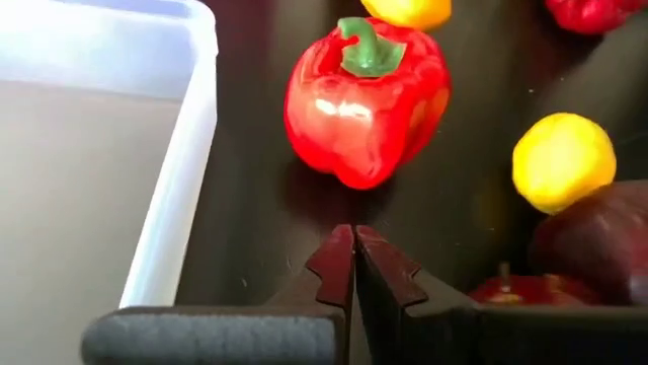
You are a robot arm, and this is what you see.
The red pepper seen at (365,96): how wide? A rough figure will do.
Just about 7 cm.

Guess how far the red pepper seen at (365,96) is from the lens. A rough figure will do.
About 13 cm.

